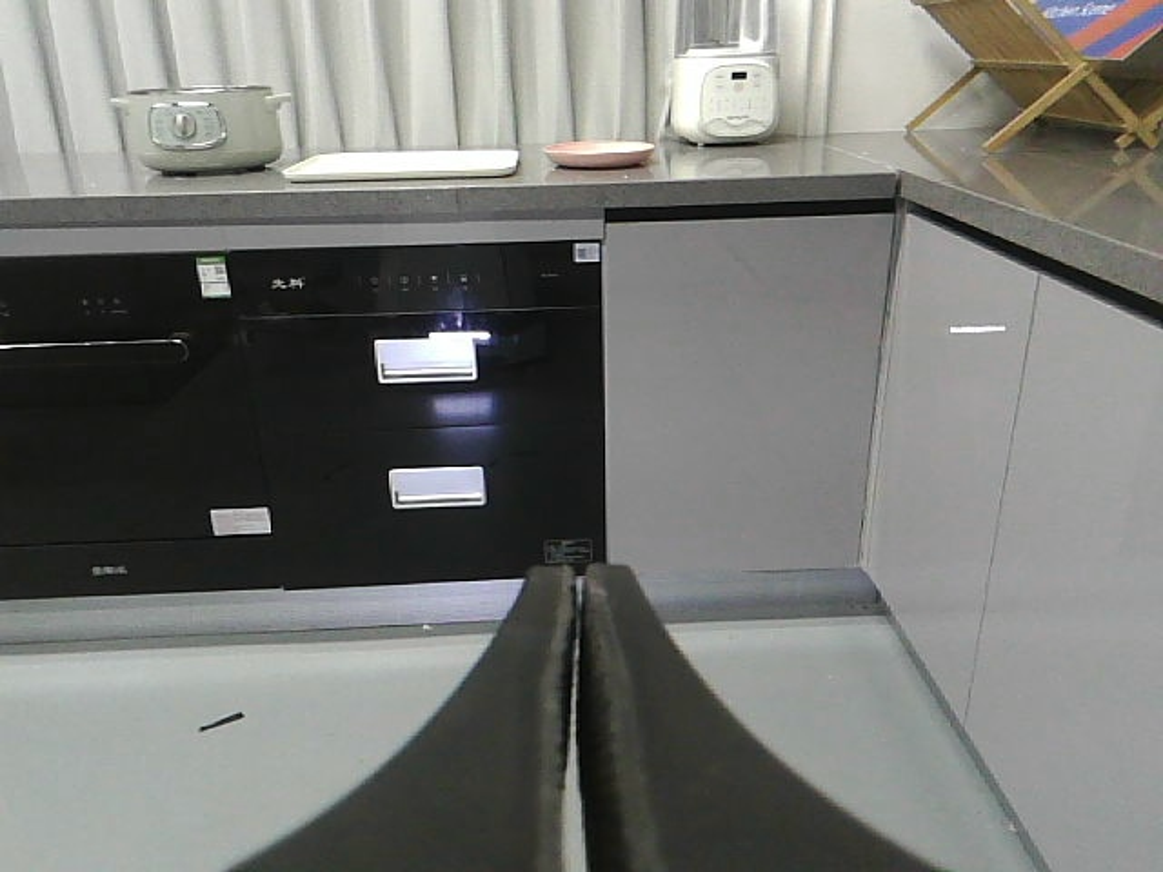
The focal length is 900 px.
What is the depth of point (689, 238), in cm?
141.7
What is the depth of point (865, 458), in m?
1.578
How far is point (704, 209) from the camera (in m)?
1.403
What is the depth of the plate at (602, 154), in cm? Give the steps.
Actual size ~ 18.0 cm
Endpoints: (546, 154), (651, 154)
Apparent size = 651 - 546 = 105 px
Distance = focal length * actual size / apparent size = 900 * 18.0 / 105 = 154.3 cm
